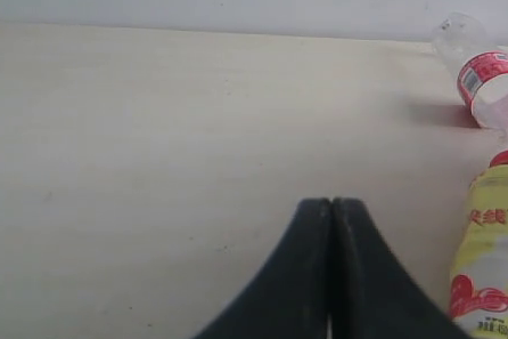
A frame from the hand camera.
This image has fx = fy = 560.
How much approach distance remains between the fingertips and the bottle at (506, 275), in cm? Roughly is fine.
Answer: 15 cm.
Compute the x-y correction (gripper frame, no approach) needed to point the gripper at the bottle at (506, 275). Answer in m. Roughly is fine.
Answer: Right: 0.09 m and down: 0.13 m.
